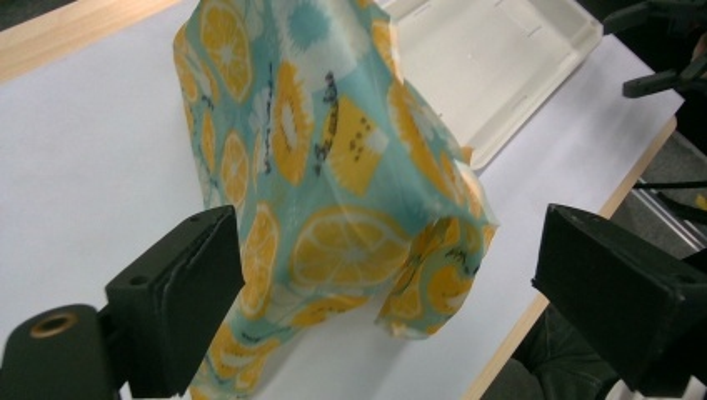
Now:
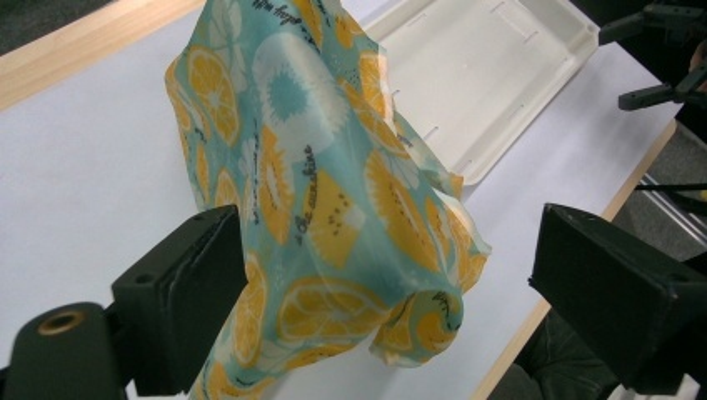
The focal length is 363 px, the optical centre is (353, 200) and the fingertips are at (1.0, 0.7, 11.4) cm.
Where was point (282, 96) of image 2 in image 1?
[303, 26]
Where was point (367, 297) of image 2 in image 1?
[388, 226]
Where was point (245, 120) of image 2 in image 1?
[259, 69]
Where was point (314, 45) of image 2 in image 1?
out of view
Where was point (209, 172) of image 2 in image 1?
[215, 139]
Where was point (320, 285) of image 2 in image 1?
[339, 215]
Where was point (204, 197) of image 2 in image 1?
[208, 169]
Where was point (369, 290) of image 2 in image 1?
[390, 217]
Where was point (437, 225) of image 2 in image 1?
[452, 178]
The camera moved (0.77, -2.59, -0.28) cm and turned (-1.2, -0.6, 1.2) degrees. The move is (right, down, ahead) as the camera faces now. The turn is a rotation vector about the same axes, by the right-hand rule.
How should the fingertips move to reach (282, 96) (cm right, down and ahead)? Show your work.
Same point in image 1: (303, 26)
Lens distortion: small
Without the rotation = (303, 26) rotated by (1.2, 0.6, -1.2) degrees = (303, 18)
Shift in y = 18 - 96 = -78 px
Pixels from centre = 18 - 200 = -182 px
Depth = (focal length × move down - pixels from centre × move ahead) / shift = (363 × (-2.59) - (-182) × (-0.28)) / (-78) = (-940.17 - 50.96) / (-78) = -991.13 / (-78) = 12.7 cm
Right of the camera = (x - centre x) × depth / focal length = (282 - 353) × 12.7 / 363 = -2.5 cm
Down from the camera = (y - centre y) × depth / focal length = (96 - 200) × 12.7 / 363 = -3.6 cm
Offset = (right, down, depth) - fingertips = (-2.5, -3.6, 12.7) - (1.0, 0.7, 11.4) = (-3.5, -4.3, 1.3) cm
Between the fingers? no
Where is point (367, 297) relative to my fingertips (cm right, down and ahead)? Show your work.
Same point in image 1: (388, 226)
Lens distortion: small
Without the rotation = (388, 226) rotated by (1.2, 0.6, -1.2) degrees = (392, 218)
Shift in y = 218 - 297 = -79 px
Pixels from centre = 218 - 200 = 18 px
Depth = (focal length × move down - pixels from centre × move ahead) / shift = (363 × (-2.59) - 18 × (-0.28)) / (-79) = (-940.17 - (-5.04)) / (-79) = -935.13 / (-79) = 11.8 cm
Right of the camera = (x - centre x) × depth / focal length = (367 - 353) × 11.8 / 363 = 0.5 cm
Down from the camera = (y - centre y) × depth / focal length = (297 - 200) × 11.8 / 363 = 3.2 cm
Offset = (right, down, depth) - fingertips = (0.5, 3.2, 11.8) - (1.0, 0.7, 11.4) = (-0.5, 2.5, 0.4) cm
Between the fingers? no
